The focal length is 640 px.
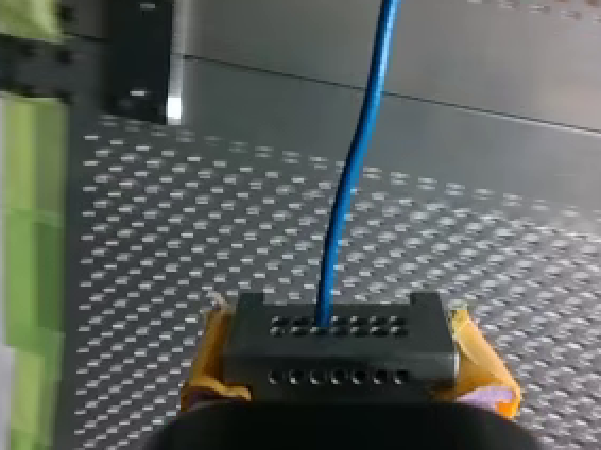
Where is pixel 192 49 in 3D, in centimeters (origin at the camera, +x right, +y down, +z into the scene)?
(-7.6, -12.4, 46.1)

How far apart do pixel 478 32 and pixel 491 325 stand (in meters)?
0.210

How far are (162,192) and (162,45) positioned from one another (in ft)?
0.352

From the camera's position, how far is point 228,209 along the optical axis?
0.488 metres

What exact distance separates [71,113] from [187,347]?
0.203m

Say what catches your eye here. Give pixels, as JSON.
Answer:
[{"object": "cable", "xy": [357, 151]}]

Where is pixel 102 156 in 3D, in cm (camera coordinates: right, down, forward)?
(-15.0, -5.2, 49.6)

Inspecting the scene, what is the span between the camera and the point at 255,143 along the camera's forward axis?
0.471m

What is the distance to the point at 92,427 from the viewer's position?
1.856 feet

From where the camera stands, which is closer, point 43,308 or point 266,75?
point 266,75

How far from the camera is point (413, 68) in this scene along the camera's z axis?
1.430 feet

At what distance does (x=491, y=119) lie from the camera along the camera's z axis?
0.434 metres

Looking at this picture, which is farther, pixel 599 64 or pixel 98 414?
pixel 98 414

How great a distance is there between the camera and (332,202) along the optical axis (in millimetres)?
471

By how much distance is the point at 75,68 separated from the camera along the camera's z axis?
1.579ft

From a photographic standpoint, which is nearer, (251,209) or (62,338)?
(251,209)

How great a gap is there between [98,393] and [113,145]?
0.217 m

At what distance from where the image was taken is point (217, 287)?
1.663 feet
